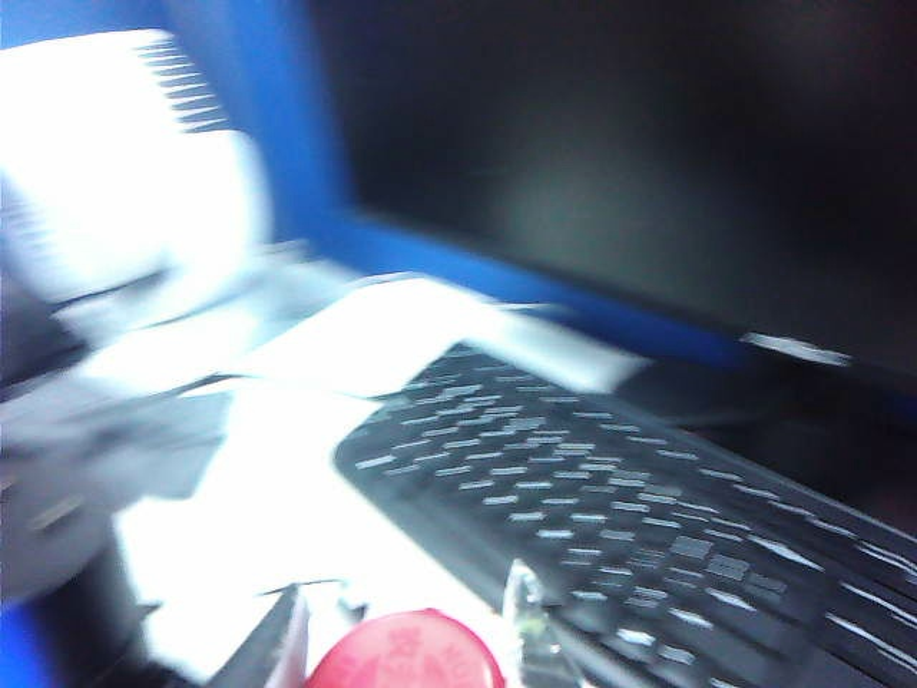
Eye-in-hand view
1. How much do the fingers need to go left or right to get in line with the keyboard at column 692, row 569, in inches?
About 4.6 inches to the right.
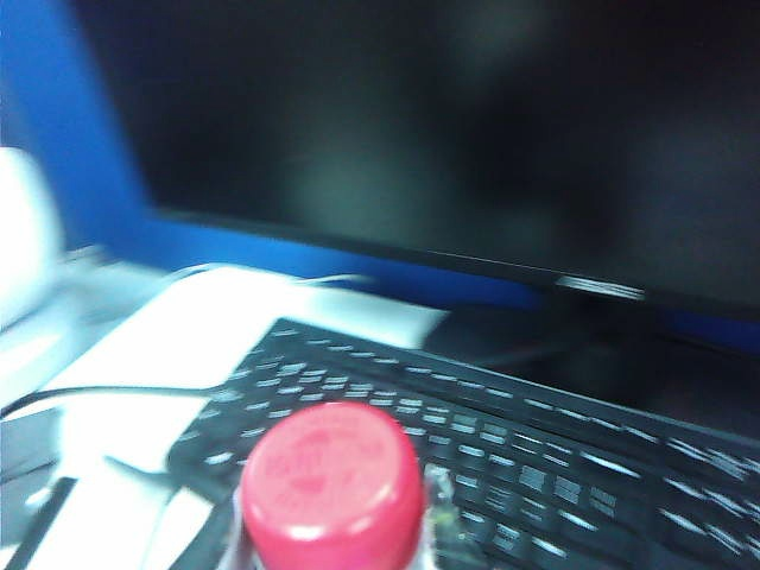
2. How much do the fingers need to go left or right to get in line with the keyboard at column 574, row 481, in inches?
About 4.4 inches to the right.
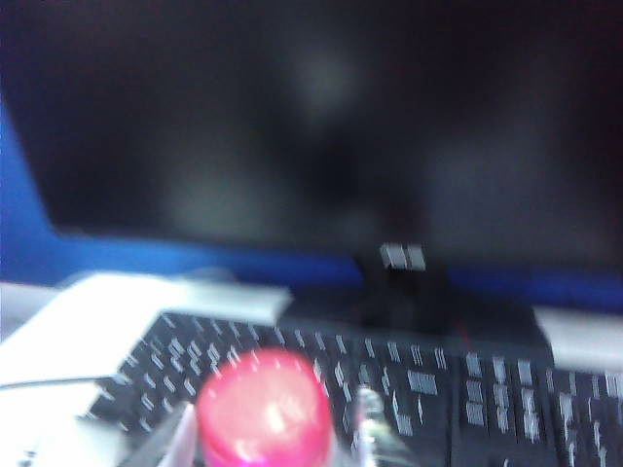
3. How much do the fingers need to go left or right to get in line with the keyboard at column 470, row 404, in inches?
About 4.8 inches to the right.
